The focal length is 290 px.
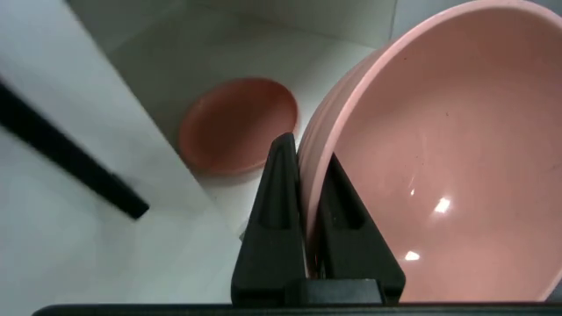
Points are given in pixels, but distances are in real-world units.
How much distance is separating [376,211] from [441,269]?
5.0 cm

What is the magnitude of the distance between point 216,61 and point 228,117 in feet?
0.52

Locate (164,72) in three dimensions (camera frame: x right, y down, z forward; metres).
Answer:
(-0.201, -0.158, 0.498)

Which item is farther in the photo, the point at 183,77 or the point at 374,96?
the point at 183,77

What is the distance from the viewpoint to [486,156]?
0.17 metres

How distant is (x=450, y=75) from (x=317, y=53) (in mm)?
362

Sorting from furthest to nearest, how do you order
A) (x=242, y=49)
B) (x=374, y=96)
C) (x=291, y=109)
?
(x=242, y=49) > (x=291, y=109) > (x=374, y=96)

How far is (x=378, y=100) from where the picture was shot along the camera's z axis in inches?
5.62

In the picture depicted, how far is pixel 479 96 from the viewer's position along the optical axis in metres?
0.15

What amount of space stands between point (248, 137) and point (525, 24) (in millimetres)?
294

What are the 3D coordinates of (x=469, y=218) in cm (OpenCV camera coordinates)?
(11.4, 3.3, 17.2)

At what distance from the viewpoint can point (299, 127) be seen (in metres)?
0.39

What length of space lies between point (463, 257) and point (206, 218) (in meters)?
0.17

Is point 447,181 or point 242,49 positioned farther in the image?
point 242,49

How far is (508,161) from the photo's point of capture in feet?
0.53

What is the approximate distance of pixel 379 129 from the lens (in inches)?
6.19

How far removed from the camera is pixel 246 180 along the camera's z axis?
0.35m

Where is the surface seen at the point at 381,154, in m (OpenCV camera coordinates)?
(0.058, -0.005, 0.164)

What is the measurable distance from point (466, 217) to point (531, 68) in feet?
0.28

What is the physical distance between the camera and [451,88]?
15.2 cm

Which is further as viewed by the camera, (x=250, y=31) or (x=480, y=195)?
(x=250, y=31)

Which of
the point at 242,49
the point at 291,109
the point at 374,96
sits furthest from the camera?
the point at 242,49

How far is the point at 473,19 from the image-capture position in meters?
0.11
